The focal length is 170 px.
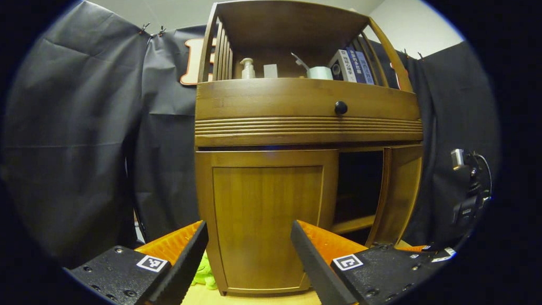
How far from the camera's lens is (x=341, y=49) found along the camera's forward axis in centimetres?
60.3

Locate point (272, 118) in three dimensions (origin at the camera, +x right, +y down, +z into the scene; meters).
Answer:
(0.004, -0.067, 0.290)

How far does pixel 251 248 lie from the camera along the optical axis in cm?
31.0

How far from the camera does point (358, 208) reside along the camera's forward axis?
0.421m

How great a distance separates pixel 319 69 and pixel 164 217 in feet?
2.785

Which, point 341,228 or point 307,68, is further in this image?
point 307,68

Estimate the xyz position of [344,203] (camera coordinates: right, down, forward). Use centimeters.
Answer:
(23.7, 18.3, 47.6)

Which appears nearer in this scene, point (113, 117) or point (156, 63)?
point (113, 117)

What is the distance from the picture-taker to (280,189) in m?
0.301

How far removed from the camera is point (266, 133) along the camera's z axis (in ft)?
0.950

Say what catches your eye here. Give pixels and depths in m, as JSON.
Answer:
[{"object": "brown wooden double-door shoe cabinet", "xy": [308, 133], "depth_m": 0.295}, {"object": "round black knob", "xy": [341, 108], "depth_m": 0.282}, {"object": "white pump bottle", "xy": [247, 68], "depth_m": 0.501}, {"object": "box", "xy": [350, 65], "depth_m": 0.493}, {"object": "white roll", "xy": [319, 72], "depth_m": 0.425}, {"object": "wooden shelf board", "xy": [352, 224], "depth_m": 0.332}]

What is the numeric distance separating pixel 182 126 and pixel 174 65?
370 millimetres

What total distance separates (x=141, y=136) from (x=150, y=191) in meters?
0.251

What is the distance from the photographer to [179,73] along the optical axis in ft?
2.027

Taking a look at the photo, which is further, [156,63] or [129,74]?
[156,63]

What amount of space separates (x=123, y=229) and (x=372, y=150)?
2.748ft

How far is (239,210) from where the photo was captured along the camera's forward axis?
0.299 meters

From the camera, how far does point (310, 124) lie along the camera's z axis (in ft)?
0.967
